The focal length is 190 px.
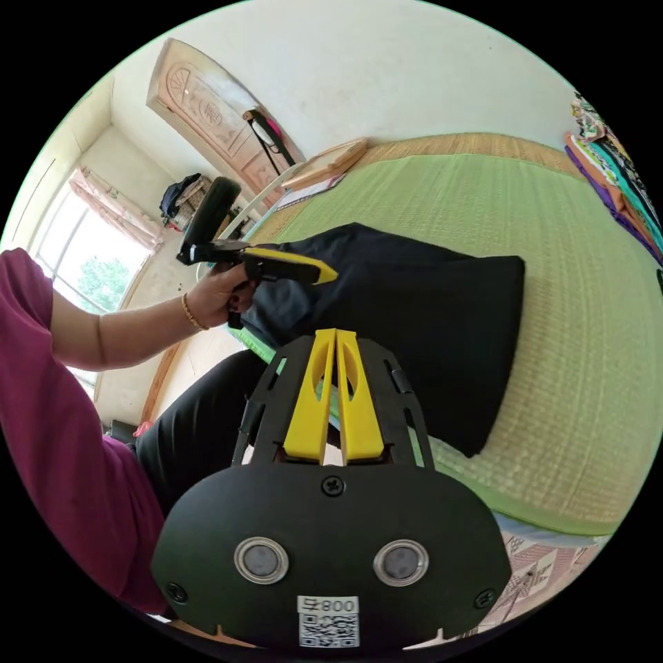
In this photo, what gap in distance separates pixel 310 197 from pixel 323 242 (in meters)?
0.464

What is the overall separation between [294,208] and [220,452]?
2.989 ft

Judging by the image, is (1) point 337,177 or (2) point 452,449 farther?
(1) point 337,177

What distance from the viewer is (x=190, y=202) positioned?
4.903ft

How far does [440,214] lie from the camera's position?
32.4cm

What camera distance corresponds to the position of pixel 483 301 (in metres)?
0.213

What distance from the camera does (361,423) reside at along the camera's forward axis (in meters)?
0.069

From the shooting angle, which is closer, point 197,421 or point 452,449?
point 452,449

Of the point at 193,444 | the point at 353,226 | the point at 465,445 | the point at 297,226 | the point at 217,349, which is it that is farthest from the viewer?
the point at 217,349

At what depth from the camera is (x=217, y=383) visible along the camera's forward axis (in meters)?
0.368

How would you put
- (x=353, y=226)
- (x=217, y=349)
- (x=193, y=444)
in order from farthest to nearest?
(x=217, y=349)
(x=353, y=226)
(x=193, y=444)

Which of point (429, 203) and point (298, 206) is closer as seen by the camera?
point (429, 203)

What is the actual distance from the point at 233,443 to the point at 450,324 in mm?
452

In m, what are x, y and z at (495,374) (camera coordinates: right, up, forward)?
(0.185, -0.041, 0.175)

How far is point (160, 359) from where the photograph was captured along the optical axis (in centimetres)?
247.9

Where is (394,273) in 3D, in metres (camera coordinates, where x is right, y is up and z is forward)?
(0.099, 0.109, 0.306)

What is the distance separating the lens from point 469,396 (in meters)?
0.184

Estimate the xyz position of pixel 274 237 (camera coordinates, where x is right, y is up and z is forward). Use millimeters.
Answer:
(-234, 393, 675)

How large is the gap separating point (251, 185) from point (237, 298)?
2262 millimetres

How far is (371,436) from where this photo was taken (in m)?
0.065

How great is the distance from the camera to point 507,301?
0.633 ft

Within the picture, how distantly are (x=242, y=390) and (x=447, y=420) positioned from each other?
378 millimetres

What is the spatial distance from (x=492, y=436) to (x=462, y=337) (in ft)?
0.414
